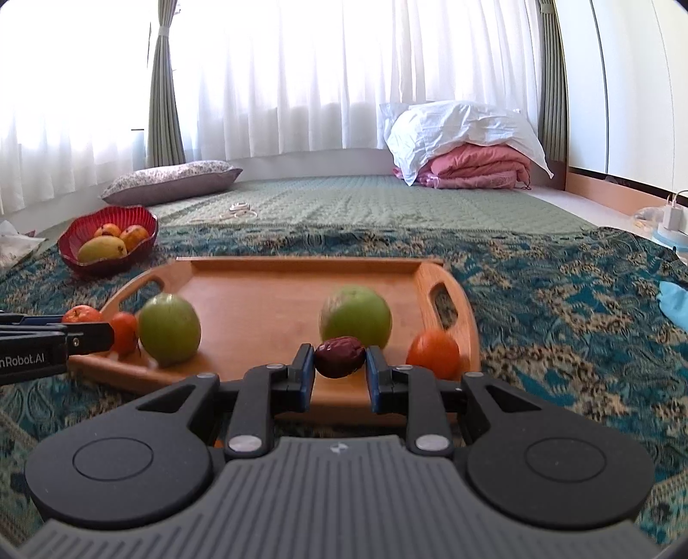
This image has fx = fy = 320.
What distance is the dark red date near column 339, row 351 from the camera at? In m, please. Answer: The distance from the camera to the dark red date near column 339, row 351 comes out to 0.13 m.
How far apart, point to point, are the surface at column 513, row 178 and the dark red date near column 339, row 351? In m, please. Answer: Measured point to point, the surface at column 513, row 178 and the dark red date near column 339, row 351 are 1.43 m apart.
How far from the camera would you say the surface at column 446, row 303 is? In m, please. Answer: The surface at column 446, row 303 has a depth from the camera of 0.34 m.
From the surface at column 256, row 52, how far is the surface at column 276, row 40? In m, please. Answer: From the surface at column 256, row 52 to the surface at column 276, row 40 it is 0.13 m.
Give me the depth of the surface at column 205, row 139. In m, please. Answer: The photo places the surface at column 205, row 139 at a depth of 1.66 m.
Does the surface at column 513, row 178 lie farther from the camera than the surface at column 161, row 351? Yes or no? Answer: yes
